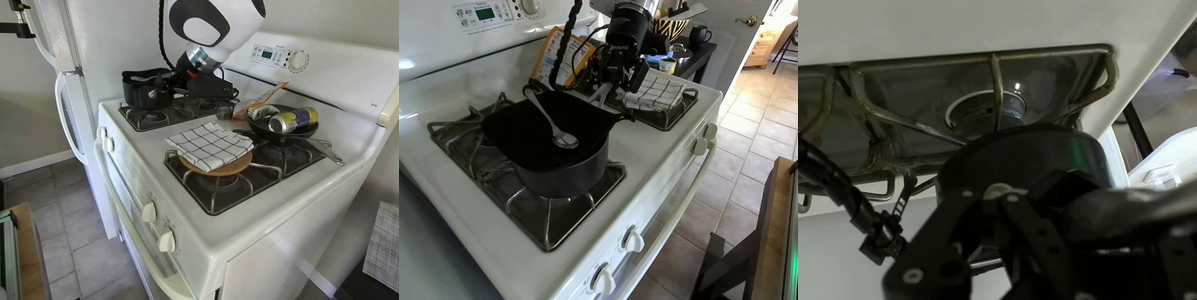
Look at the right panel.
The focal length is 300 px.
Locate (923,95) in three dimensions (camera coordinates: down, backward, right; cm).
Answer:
(-4.9, -27.4, -6.6)

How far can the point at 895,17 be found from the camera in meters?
0.193

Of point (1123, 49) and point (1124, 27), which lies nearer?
point (1124, 27)

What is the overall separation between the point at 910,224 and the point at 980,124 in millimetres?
253

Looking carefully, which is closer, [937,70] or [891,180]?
[937,70]

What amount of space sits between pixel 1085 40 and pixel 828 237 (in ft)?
1.438

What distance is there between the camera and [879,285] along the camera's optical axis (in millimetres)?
79

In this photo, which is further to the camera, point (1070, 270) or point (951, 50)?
point (951, 50)

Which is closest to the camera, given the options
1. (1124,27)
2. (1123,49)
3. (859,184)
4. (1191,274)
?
(1191,274)

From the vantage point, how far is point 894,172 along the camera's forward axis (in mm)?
386

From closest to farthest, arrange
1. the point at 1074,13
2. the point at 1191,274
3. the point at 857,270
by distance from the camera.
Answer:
the point at 1191,274, the point at 1074,13, the point at 857,270

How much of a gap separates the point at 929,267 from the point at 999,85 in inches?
6.73

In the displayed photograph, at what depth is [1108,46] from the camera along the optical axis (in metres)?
0.252

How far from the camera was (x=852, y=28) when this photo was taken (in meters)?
0.194

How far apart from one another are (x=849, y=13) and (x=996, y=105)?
4.55 inches

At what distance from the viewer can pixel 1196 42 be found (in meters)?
1.648

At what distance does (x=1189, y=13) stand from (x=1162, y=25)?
1.9 centimetres

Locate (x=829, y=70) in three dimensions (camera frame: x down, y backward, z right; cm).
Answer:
(-5.6, -22.1, -11.9)

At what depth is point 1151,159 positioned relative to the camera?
3.812 ft

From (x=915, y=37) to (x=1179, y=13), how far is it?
0.648 feet

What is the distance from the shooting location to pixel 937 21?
200 millimetres

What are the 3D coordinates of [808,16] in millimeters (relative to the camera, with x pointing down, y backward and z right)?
(-78, -182, -110)

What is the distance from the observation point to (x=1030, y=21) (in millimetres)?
214
